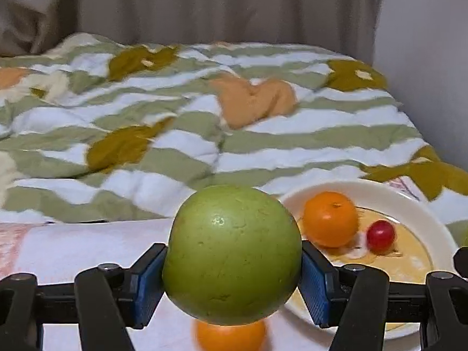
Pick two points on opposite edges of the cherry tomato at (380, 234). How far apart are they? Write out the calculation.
Physical size ≈ 3.4 cm
Opposite edges: (380, 219), (380, 253)
Size in the image = 253 - 219 = 34 px
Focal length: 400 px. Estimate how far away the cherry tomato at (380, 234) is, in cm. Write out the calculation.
Depth = focal length · physical size / size in the image = 400 · 3.4 / 34 = 40.0 cm
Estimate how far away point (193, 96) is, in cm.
96.5
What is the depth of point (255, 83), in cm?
106.2
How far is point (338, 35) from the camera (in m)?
1.495
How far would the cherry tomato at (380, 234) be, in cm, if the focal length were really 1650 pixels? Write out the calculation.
Depth = focal length · physical size / size in the image = 1650 · 3.4 / 34 = 165.0 cm
